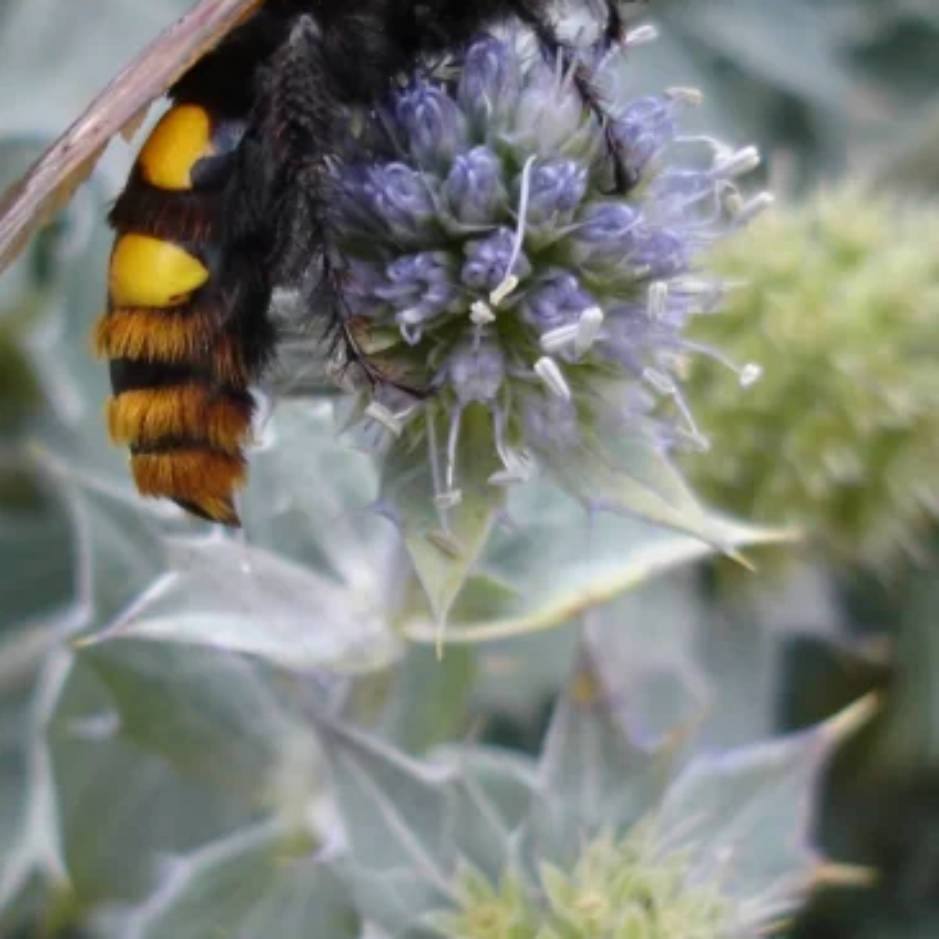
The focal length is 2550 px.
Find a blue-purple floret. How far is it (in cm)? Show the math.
Position in the image: (529, 252)
Endpoints: (422, 78), (663, 447)
Apparent size = sqrt((663 - 422)^2 + (447 - 78)^2) = 441 px
True size: about 2.2 cm
Distance from the camera = focal length * true size / apparent size = 2550 * 2.2 / 441 = 12.7 cm
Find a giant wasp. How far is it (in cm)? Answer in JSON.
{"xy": [298, 98], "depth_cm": 12.5}
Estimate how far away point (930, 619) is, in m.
0.182
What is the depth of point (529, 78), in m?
0.128
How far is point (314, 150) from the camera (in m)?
0.125
